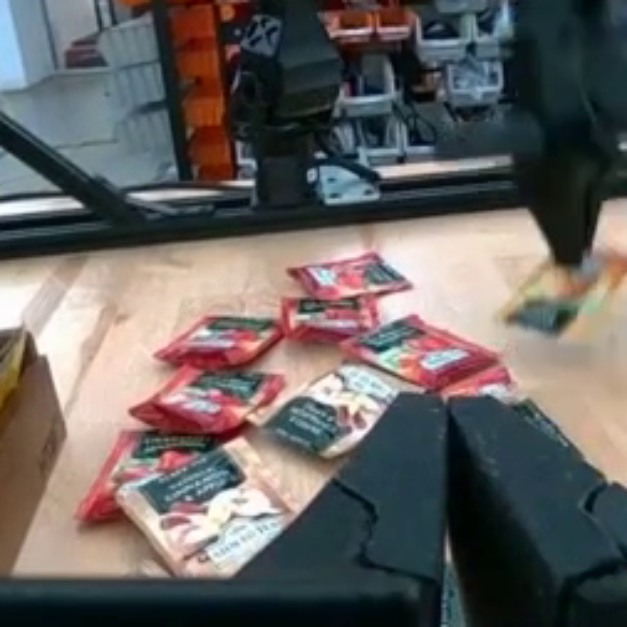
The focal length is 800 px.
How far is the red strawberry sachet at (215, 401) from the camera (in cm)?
43.7
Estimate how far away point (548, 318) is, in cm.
50.9
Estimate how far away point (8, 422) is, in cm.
35.8
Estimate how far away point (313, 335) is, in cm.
50.9
